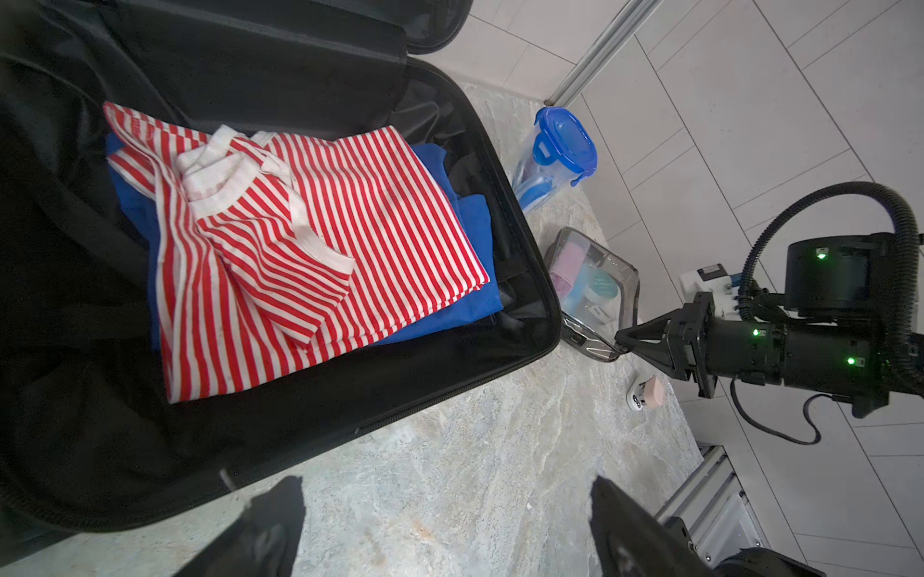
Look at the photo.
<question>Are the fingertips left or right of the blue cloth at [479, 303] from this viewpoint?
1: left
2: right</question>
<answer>1</answer>
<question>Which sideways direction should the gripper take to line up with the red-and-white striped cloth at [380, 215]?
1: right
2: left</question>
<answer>2</answer>
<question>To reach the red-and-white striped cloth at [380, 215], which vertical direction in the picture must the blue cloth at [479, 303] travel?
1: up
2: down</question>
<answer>1</answer>
